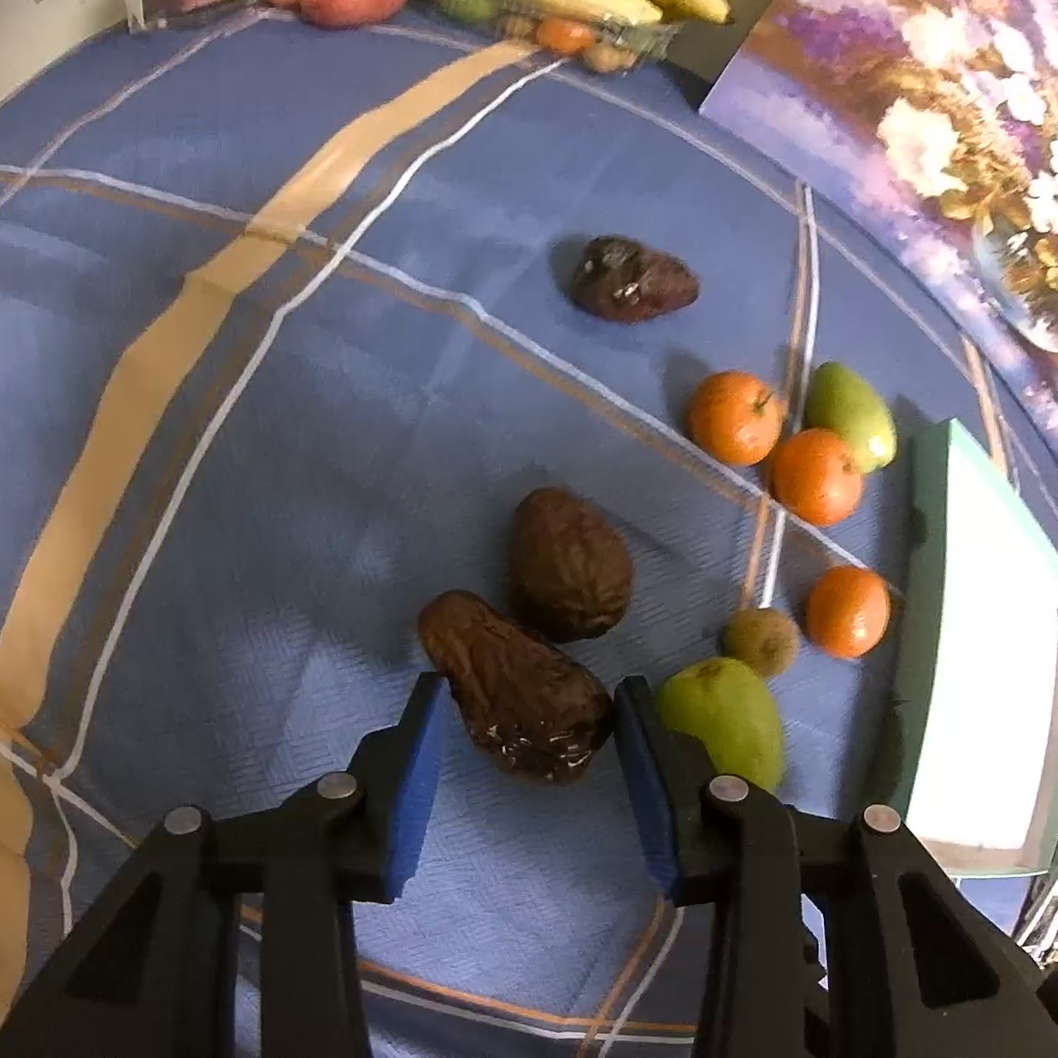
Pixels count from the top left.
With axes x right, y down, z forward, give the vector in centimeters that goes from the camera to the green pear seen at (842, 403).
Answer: (13.3, -6.0, 18.5)
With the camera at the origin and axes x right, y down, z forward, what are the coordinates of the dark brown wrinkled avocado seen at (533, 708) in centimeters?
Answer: (0.2, 3.7, 11.6)
